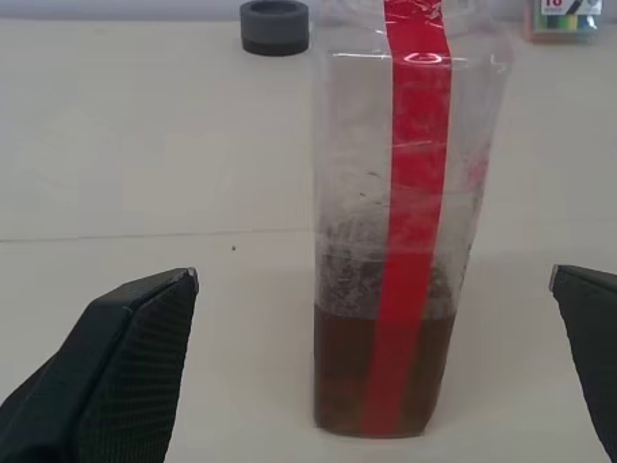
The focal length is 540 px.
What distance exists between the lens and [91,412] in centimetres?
6.3

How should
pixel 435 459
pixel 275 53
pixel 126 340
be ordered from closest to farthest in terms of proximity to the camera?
1. pixel 126 340
2. pixel 435 459
3. pixel 275 53

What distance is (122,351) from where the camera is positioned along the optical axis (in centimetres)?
7.1

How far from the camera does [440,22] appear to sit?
11.8 cm

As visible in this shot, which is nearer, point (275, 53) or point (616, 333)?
point (616, 333)

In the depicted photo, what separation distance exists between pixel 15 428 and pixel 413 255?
0.10 meters

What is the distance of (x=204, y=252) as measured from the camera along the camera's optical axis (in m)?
0.26

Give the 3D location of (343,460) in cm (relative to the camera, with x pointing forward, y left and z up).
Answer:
(17.4, -1.1, -7.6)

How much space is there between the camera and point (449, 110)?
0.12 meters

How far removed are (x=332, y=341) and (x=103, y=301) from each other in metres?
0.09

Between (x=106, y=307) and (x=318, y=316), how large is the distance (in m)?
0.09

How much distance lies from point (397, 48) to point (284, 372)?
5.13 inches

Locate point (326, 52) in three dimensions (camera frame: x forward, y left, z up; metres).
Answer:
(0.115, -0.004, 0.039)

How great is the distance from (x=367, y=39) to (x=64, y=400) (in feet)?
0.30

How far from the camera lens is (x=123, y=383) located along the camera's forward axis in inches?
2.77

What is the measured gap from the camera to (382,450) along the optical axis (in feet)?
0.58

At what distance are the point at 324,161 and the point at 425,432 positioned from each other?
107mm

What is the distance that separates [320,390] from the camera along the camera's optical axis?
17.1 centimetres

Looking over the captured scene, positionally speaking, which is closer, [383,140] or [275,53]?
[383,140]

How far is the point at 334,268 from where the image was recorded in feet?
0.48

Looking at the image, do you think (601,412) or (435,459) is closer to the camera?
(601,412)

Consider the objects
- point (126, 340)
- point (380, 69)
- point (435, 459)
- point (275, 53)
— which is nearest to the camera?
point (126, 340)

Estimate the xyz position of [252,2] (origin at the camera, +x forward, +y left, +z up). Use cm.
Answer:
(50.2, 5.2, 21.5)
